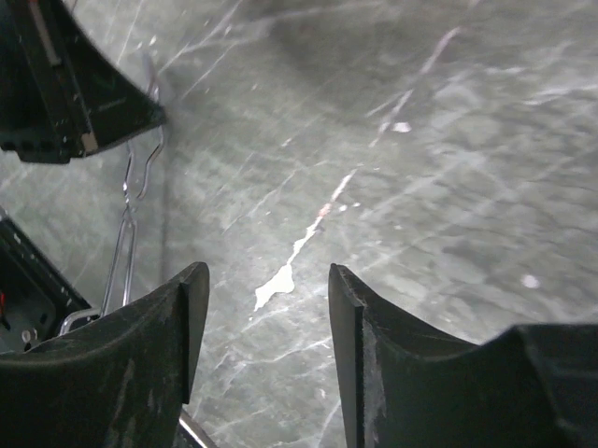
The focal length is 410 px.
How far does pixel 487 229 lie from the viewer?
0.757 feet

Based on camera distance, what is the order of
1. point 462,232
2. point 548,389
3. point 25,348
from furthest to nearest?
point 25,348, point 462,232, point 548,389

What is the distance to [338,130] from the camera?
0.26 meters

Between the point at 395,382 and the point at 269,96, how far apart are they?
23.8cm

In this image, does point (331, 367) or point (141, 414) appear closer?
point (141, 414)

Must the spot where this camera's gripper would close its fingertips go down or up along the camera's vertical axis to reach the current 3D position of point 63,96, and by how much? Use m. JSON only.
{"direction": "up", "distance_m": 0.084}

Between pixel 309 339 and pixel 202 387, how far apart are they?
9.5cm

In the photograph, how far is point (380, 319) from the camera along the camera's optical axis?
91mm

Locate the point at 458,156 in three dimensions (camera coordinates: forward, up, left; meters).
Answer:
(0.236, 0.039, -0.091)

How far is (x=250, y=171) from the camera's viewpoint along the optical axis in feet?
0.92

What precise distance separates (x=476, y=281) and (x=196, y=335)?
0.538 feet

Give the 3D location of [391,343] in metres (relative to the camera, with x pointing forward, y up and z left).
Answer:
(0.075, -0.022, -0.017)

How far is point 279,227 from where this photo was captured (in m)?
0.27

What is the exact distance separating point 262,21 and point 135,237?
0.19m

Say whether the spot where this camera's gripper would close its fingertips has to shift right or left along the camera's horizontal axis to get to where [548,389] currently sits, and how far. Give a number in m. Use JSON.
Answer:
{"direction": "right", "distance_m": 0.034}

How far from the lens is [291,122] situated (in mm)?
271

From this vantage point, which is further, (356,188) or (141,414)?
(356,188)

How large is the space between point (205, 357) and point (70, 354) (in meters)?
0.24

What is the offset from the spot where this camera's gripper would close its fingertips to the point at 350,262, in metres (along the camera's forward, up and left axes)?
(0.109, -0.006, -0.044)

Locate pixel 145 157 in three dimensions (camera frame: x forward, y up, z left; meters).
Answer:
(0.314, 0.053, 0.121)

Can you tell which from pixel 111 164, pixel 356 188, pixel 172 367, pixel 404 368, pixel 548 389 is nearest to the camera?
pixel 548 389

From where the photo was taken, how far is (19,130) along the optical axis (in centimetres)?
21.4

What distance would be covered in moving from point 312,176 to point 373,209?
45 millimetres

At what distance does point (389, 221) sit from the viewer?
0.818 ft

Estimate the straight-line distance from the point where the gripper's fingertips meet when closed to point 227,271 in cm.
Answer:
14.6

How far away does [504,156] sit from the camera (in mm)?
228

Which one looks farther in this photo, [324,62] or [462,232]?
[324,62]
